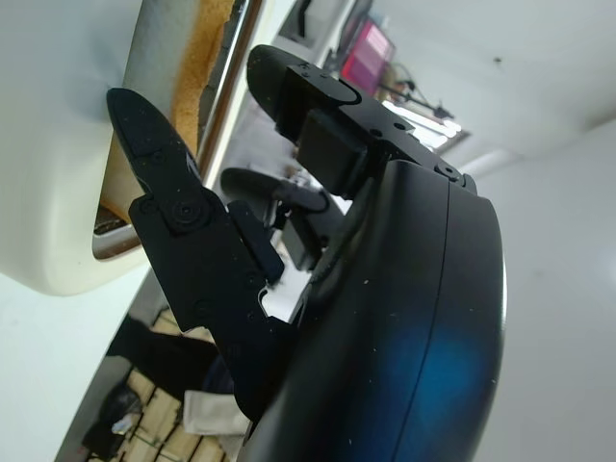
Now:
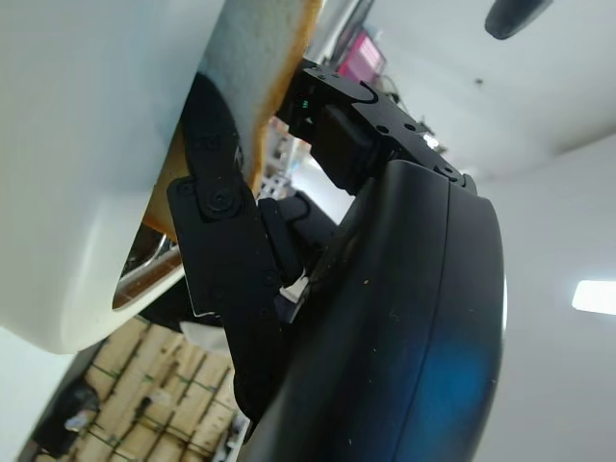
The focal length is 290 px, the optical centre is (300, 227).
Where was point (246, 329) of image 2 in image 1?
on the gripper
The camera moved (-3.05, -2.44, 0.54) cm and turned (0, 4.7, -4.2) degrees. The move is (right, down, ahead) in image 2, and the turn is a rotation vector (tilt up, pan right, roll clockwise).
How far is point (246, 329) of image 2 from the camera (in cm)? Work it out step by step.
Match in image 1: it moves with the camera, so can't triangulate
Depth ≈ 6.8 cm
